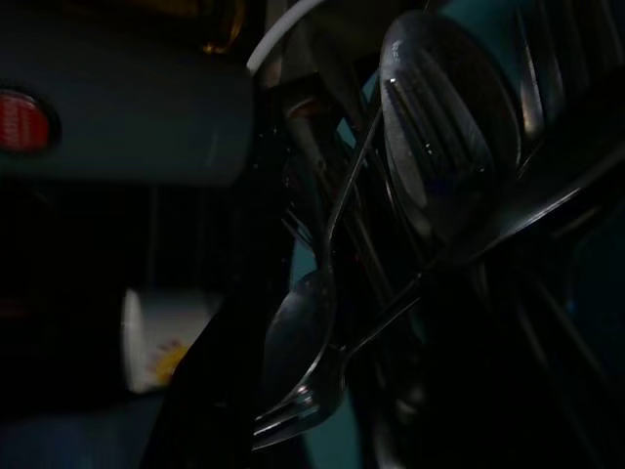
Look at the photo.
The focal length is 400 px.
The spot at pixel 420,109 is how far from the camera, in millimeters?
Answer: 110
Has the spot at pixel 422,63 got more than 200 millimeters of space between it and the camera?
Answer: no
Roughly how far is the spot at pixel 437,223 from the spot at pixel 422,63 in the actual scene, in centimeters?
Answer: 4.4
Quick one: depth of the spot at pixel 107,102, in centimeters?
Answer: 25.9
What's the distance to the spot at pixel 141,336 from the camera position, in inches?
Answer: 11.8
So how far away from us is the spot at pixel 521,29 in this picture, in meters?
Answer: 0.092
